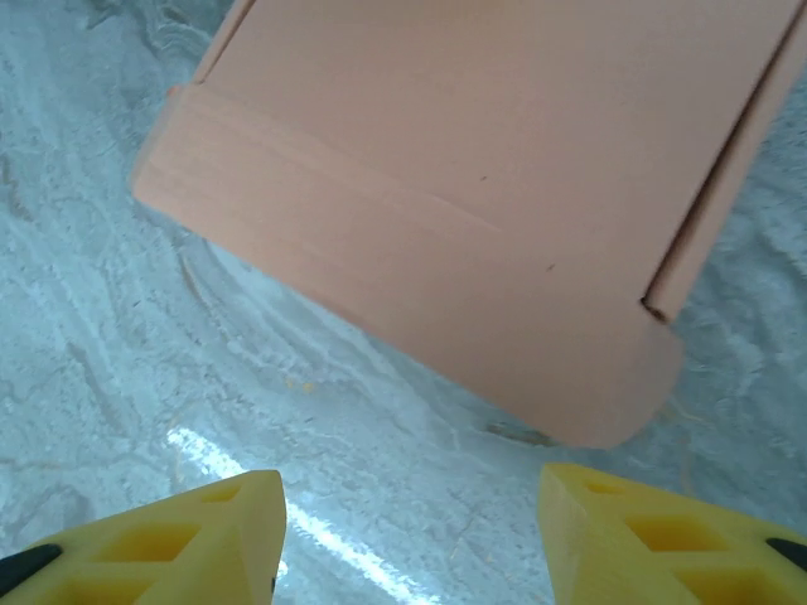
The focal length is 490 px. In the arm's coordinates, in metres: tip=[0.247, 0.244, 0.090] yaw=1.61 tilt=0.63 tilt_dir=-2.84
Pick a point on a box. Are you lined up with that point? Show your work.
Box: at (467, 177)
Going straight down, the gripper lands at: (452, 443)
Offset right in the image ≈ 0.011 m
Offset up in the image ≈ 0.074 m
Image right, in the arm's axes = (cos(yaw), sin(yaw)) = (cos(1.61), sin(1.61)) = (-0.039, 0.999)
Image up, in the arm's axes = (-sin(yaw), cos(yaw)) = (-0.999, -0.039)
Move = offset right · image right + offset up · image up = 0.011 · (-0.039, 0.999) + 0.074 · (-0.999, -0.039) = (-0.074, 0.008) m
Goal = tip + move = (0.247, 0.244) + (-0.074, 0.008) = (0.173, 0.252) m
Distance to move = √((-0.074)² + 0.008²) = 0.074 m
Lined up (within 0.02 m)? 0.074 ≥ 0.02, so no
